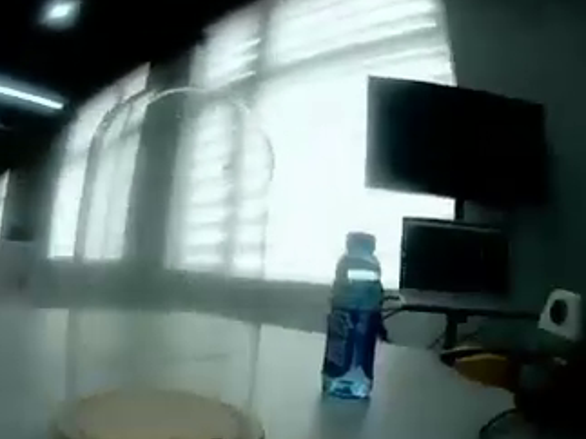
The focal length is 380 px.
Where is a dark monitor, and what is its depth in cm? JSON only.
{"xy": [445, 140], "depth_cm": 105.4}
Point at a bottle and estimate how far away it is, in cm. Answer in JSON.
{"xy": [356, 294], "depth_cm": 46.9}
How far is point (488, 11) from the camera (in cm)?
121.3
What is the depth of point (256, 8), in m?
2.19
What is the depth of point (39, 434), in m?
0.25
